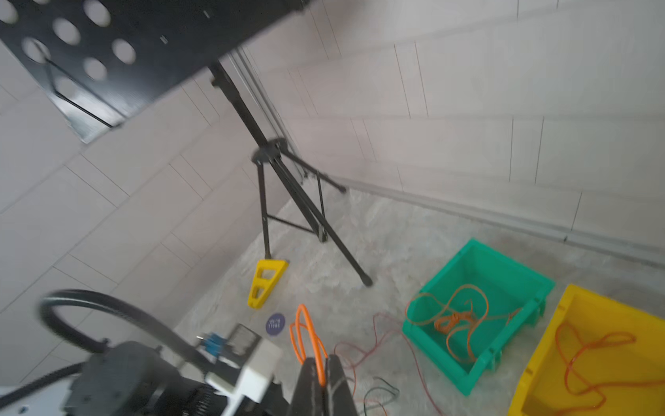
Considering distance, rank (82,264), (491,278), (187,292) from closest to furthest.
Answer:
1. (491,278)
2. (82,264)
3. (187,292)

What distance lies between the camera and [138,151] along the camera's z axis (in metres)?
0.652

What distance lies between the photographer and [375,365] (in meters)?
0.465

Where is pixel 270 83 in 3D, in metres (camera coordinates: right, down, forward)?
(-0.182, -0.334, 0.770)

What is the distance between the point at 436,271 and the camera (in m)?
0.531

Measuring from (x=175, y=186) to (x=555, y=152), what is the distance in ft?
2.731

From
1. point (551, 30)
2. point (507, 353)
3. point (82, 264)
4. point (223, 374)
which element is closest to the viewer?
point (223, 374)

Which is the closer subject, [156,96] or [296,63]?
[156,96]

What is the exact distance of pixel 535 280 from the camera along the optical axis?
38.3cm

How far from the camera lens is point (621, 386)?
1.102 ft

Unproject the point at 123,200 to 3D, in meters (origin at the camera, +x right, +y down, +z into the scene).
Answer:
(-0.536, -0.018, 0.649)

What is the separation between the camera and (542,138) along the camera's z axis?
0.408 meters

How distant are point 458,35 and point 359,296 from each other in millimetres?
450

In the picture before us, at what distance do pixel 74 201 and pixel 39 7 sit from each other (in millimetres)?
433

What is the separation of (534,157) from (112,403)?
58.7 cm

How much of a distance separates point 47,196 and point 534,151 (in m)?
0.952

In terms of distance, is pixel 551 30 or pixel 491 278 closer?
pixel 551 30

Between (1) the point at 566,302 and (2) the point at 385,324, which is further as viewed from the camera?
(2) the point at 385,324

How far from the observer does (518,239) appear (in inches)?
19.92

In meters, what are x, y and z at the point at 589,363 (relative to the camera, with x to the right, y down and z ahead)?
(0.336, 0.190, 0.360)

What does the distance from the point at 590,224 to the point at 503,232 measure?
0.120 meters

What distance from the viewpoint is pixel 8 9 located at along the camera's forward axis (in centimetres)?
29.7

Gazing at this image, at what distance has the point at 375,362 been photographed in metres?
0.468
